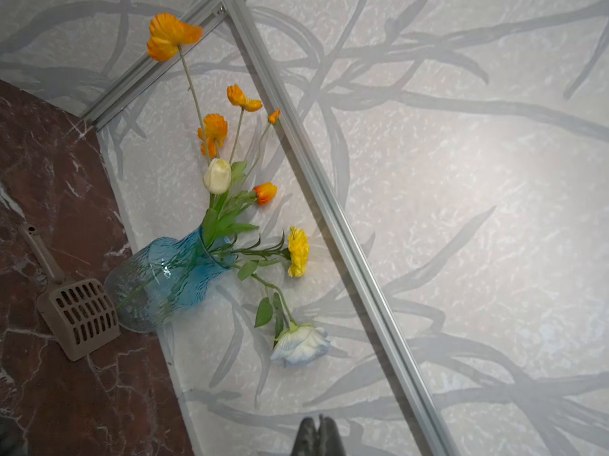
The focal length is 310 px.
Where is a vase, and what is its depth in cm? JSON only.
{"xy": [158, 282], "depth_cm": 49.9}
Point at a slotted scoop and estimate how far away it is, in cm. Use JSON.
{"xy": [76, 308], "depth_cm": 43.5}
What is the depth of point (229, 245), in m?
0.525
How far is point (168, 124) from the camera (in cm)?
64.1
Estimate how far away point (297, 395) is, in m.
0.518
